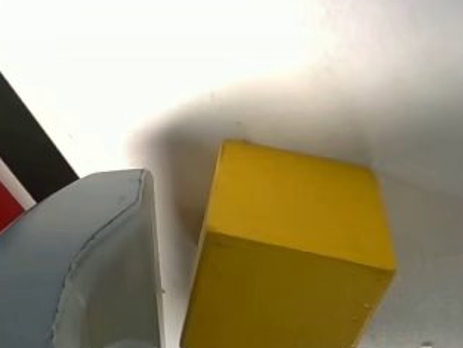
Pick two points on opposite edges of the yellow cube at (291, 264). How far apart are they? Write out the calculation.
Real size ≈ 3.9 cm
Endpoints: (199, 245), (388, 284)
Size in the image = √((388 − 199)² + (284 − 245)²) = 193 px
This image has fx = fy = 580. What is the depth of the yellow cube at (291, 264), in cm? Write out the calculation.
Depth = focal length × real size / size in the image = 580 × 3.9 / 193 = 11.7 cm
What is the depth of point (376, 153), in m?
0.14
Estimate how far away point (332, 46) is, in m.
0.13
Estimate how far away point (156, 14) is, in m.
0.13
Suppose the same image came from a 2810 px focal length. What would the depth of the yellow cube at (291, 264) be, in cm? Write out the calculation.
Depth = focal length × real size / size in the image = 2810 × 3.9 / 193 = 56.8 cm
